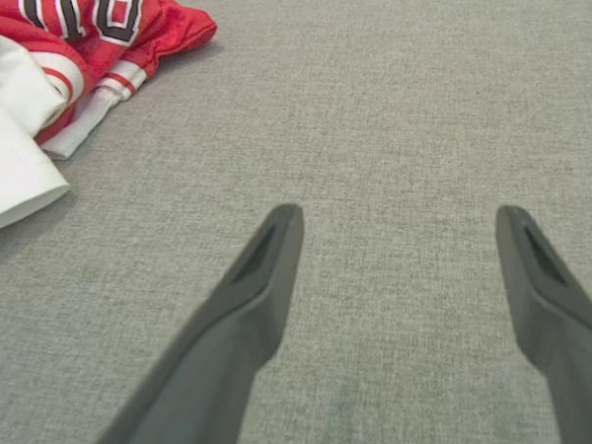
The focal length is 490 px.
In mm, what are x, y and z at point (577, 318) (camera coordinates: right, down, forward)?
(43, 15, 69)

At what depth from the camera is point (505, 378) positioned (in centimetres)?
14.1

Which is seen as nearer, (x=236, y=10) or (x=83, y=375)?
(x=83, y=375)

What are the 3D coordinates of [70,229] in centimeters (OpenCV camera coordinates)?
(-9.0, 0.3, 21.4)

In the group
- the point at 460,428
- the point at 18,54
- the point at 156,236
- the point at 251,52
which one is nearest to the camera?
the point at 460,428

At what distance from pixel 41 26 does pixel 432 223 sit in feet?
0.68

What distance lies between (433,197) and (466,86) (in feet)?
0.26

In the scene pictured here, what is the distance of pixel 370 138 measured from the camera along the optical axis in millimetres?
215

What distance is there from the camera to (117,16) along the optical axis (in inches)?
9.99

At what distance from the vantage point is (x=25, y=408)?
0.17 metres

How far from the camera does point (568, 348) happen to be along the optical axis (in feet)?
0.22

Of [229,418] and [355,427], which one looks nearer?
[229,418]

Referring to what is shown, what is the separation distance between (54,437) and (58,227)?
8.6 cm

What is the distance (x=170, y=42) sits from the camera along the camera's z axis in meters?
0.28

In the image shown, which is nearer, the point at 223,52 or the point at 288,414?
the point at 288,414

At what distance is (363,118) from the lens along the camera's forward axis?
0.23 meters

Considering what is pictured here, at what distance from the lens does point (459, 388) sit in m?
0.14

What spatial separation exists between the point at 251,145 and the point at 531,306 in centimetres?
16.9

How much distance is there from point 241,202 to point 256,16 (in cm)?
17.0

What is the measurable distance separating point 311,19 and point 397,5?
5.7cm

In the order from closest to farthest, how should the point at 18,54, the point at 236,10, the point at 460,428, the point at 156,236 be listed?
1. the point at 460,428
2. the point at 156,236
3. the point at 18,54
4. the point at 236,10

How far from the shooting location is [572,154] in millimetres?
187

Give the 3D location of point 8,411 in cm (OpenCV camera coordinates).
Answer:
(-9.0, 6.0, 17.1)
